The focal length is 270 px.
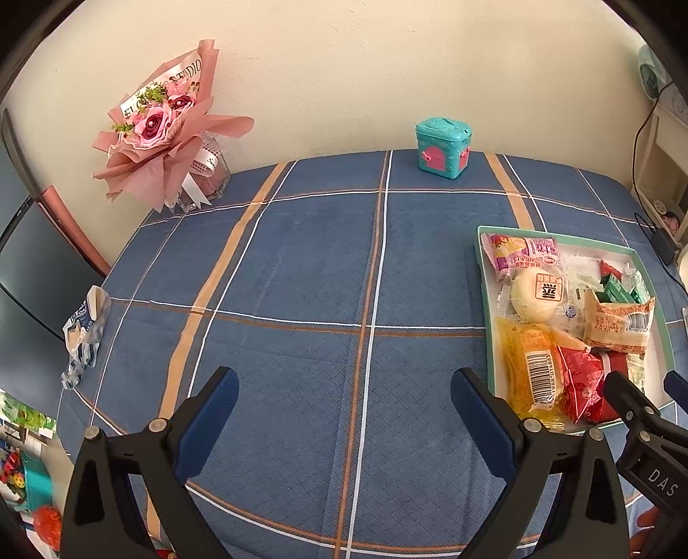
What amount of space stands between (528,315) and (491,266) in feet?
0.231

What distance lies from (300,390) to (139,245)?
53.8 centimetres

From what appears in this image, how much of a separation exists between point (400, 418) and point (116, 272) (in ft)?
2.106

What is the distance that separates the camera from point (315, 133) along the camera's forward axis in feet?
1.596

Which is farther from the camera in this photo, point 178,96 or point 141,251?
point 141,251

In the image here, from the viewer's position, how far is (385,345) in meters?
0.247

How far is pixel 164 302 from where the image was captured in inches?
13.51

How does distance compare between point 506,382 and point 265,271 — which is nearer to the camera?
point 506,382

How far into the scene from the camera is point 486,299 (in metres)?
0.226

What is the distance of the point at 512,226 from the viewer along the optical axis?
29.4 centimetres

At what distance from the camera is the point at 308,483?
0.605 feet

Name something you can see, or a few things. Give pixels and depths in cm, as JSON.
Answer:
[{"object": "pink packet", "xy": [523, 254], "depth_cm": 22.9}, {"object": "pink bouquet", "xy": [164, 129], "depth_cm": 28.6}, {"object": "round white bun", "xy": [535, 297], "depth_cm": 19.7}, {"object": "teal box", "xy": [443, 146], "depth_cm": 33.4}, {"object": "yellow packet", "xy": [531, 370], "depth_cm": 15.9}, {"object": "green-rimmed tray", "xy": [484, 275], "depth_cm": 23.5}]

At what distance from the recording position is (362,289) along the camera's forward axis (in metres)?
0.288

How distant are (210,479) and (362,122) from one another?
0.622 meters

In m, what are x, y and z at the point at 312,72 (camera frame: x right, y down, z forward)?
(-0.060, -0.437, 0.378)

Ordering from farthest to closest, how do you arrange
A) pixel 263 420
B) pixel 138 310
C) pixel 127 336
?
pixel 138 310 > pixel 127 336 > pixel 263 420

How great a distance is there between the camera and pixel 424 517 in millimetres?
150

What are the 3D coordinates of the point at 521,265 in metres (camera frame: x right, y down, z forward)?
(0.182, -0.031, 0.224)
